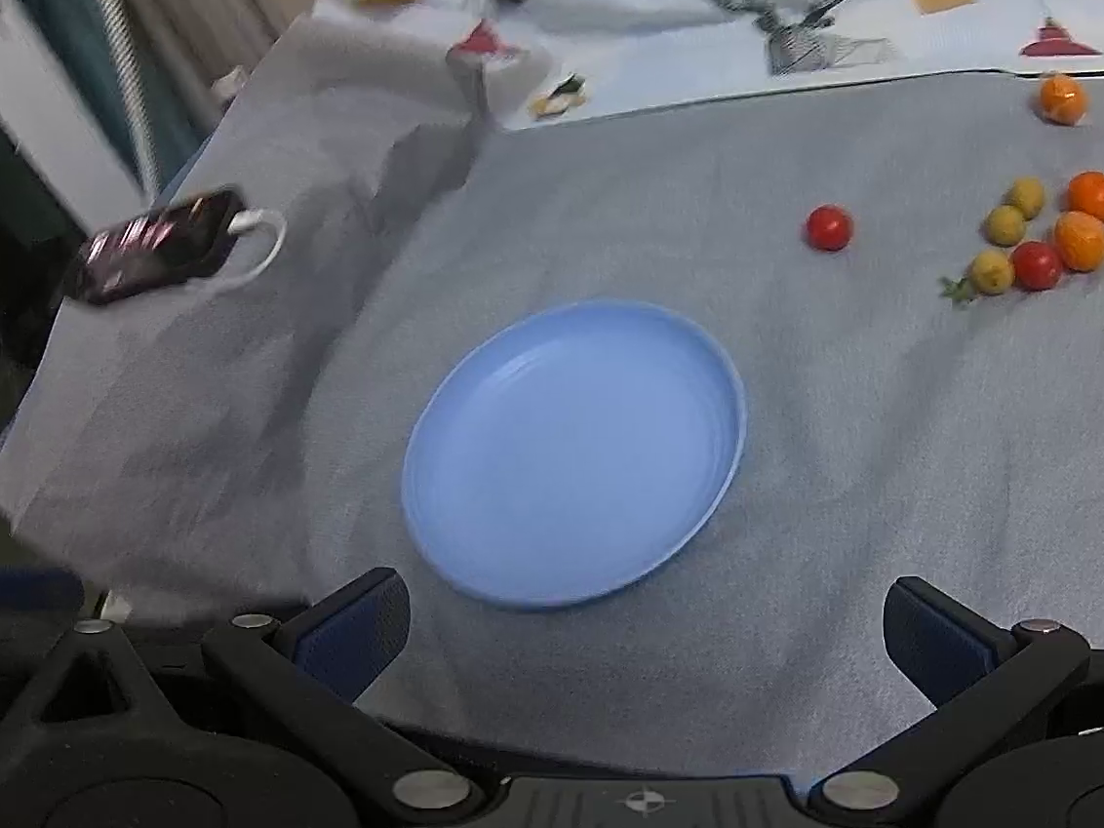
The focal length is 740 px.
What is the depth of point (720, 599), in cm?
34.6
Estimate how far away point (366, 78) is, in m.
0.513
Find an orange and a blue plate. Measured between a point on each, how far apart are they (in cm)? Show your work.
Orange: at (1081, 235), depth ≈ 38.3 cm
Blue plate: at (571, 454), depth ≈ 41.7 cm
Gap across the image ≈ 33.5 cm
Depth gap = 41.7 − 38.3 = 3.4 cm
Distance = √(gap across the image² + depth gap²) = √(33.5² + 3.4²) = 33.7 cm
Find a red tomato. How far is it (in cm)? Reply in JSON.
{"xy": [1037, 265], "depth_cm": 38.9}
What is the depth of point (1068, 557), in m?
0.302
